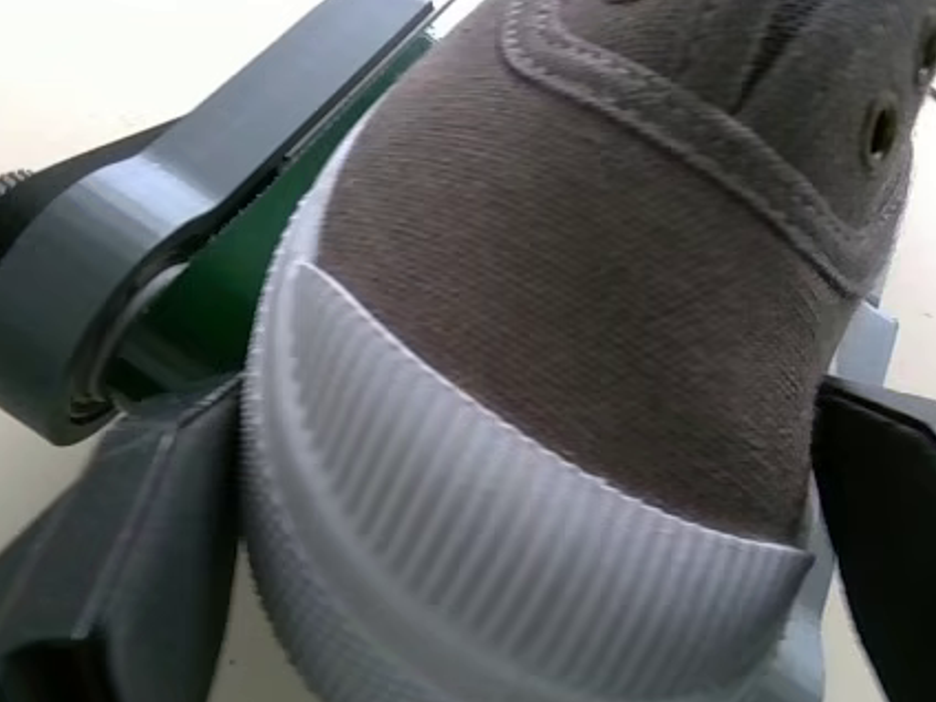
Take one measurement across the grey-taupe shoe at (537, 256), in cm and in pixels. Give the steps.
Physical span ~ 5.7 cm
Edges: (314, 190), (834, 345)
Span in pixels = sqrt((834 - 314)**2 + (345 - 190)**2) = 543 px
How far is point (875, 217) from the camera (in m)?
0.091
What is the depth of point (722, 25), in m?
0.078
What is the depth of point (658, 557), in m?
0.074
